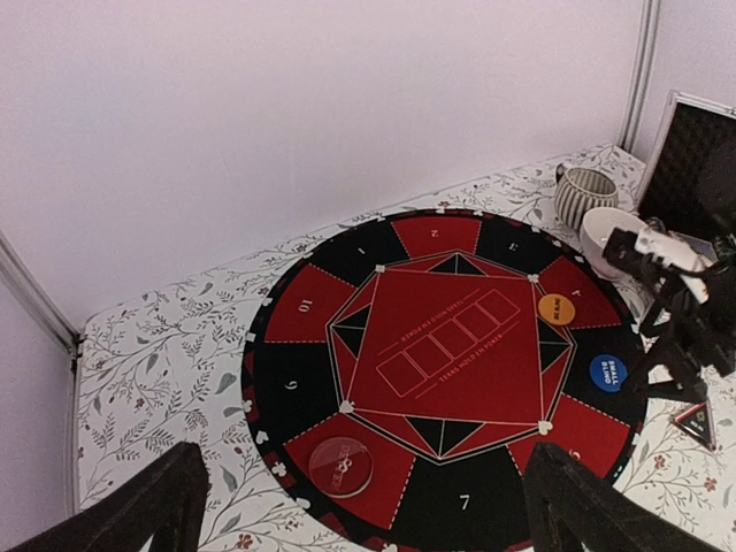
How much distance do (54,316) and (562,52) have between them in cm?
94.1

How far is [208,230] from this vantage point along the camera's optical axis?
0.522m

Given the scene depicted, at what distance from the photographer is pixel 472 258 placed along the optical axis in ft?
1.709

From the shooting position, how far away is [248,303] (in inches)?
19.88

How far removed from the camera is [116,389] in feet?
1.370

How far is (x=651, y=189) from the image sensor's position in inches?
18.59

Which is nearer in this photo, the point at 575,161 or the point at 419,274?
the point at 419,274

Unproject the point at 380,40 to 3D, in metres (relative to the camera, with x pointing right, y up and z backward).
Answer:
(0.021, 0.297, -0.448)

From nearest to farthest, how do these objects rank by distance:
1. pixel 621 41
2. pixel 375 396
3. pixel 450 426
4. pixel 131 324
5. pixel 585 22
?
pixel 450 426 → pixel 375 396 → pixel 131 324 → pixel 585 22 → pixel 621 41

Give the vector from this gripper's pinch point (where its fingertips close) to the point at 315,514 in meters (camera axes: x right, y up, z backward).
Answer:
(-0.044, -0.169, -0.213)

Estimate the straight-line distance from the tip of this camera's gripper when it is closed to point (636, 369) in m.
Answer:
0.280

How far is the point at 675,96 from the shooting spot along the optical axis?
36.2 cm

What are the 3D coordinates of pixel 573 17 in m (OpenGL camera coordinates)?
(0.362, 0.438, -0.515)

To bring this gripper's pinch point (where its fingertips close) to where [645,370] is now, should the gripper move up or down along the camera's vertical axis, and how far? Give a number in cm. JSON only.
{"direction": "down", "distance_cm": 2.7}

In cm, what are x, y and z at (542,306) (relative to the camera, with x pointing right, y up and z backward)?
(21.8, -4.4, -44.6)

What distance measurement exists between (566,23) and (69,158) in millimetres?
775

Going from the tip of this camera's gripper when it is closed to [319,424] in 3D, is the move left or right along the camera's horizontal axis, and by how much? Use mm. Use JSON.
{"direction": "left", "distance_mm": 46}

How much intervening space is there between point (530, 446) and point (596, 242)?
0.260 meters

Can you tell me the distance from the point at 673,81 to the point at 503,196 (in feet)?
1.630

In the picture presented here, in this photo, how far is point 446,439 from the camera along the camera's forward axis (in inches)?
13.75

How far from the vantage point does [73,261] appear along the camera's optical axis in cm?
45.1

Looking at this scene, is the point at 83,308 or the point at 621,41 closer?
the point at 83,308

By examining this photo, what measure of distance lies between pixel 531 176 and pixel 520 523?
1.893 ft

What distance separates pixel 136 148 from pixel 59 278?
23.6 cm

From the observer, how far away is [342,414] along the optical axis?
0.380m

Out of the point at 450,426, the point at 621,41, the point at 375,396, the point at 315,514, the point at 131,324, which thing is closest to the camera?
the point at 315,514

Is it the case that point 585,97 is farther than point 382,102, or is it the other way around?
point 585,97
